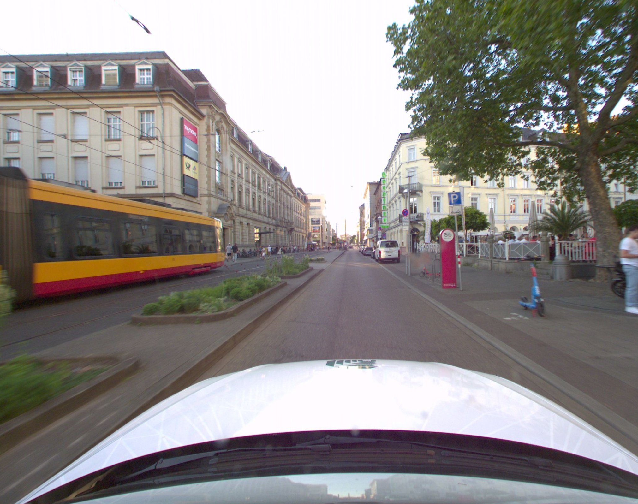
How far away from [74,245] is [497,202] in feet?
147

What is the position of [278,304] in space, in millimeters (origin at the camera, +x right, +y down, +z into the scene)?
(-948, 1268, 7712)

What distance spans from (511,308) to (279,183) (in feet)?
223

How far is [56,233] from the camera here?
8968 mm

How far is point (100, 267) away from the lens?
10.4m

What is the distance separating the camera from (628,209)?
1642 cm

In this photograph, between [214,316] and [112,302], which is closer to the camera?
[214,316]

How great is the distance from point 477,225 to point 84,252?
68.6ft

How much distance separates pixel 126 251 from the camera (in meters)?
11.6

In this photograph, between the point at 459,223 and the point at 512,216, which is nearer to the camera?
the point at 459,223

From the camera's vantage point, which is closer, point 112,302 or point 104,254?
point 112,302

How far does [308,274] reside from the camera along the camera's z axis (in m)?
14.8

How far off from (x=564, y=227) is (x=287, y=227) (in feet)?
209

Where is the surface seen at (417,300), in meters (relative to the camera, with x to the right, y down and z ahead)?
(2.77, 1.31, 8.25)

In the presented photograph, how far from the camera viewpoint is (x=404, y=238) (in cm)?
4076

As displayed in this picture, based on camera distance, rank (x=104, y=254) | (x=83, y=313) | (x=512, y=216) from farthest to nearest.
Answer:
(x=512, y=216) > (x=104, y=254) > (x=83, y=313)

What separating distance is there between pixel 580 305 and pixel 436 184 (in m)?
35.3

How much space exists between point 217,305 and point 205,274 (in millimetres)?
10443

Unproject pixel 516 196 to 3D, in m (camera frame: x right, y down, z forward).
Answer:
(28.35, -7.75, 40.93)

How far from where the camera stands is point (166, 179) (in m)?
31.9

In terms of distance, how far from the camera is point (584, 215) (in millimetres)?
42924

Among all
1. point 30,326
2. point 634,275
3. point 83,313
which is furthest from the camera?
point 83,313

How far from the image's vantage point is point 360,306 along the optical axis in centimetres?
765
